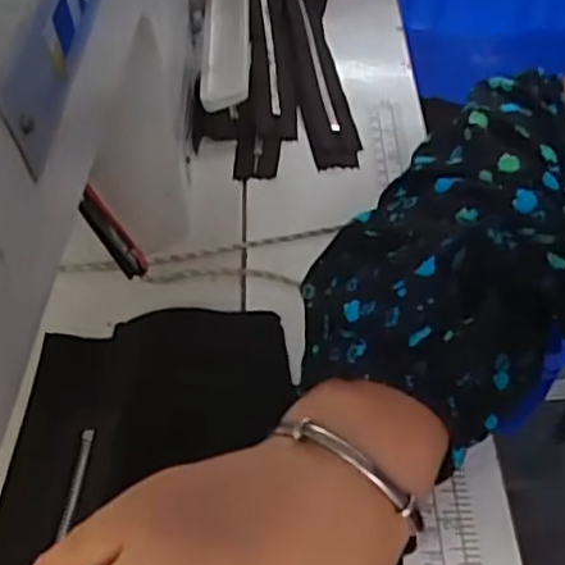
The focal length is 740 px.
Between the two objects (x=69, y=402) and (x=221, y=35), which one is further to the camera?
(x=221, y=35)

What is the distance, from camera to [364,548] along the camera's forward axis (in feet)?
0.754

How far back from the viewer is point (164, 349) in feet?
1.143

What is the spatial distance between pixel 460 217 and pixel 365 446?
0.106 meters

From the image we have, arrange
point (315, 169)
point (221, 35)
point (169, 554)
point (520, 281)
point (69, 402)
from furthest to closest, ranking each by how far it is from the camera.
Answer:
point (315, 169) → point (221, 35) → point (69, 402) → point (520, 281) → point (169, 554)

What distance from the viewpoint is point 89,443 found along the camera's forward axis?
1.043 ft

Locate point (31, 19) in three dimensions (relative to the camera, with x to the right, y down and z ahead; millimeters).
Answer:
(-57, -60, 175)

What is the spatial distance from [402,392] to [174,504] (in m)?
0.086

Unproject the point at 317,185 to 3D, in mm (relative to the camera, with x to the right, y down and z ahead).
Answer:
(20, -57, 439)

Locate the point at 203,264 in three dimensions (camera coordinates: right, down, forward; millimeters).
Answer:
(-41, -9, 390)

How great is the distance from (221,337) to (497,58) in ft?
2.749

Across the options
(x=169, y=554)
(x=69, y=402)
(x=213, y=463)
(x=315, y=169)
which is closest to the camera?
(x=169, y=554)

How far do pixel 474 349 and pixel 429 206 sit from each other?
0.071m

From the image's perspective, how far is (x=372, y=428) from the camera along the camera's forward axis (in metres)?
0.249

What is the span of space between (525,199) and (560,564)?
10.35 inches

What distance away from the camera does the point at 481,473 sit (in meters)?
0.311

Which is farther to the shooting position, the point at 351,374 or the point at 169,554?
the point at 351,374

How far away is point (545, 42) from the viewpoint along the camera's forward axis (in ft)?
3.479

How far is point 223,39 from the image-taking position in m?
0.383

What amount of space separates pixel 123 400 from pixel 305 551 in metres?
0.135

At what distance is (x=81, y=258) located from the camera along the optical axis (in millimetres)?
381

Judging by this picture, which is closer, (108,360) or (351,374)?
(351,374)

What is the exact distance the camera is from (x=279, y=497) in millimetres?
227
